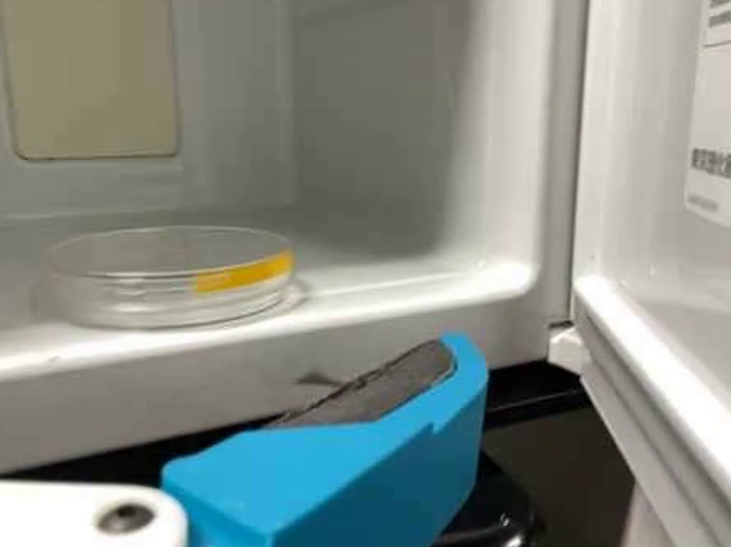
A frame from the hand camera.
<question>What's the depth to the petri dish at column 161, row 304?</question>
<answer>roughly 22.8cm</answer>
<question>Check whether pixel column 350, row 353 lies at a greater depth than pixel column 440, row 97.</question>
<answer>no</answer>
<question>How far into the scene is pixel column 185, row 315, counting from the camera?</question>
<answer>roughly 23.0cm</answer>
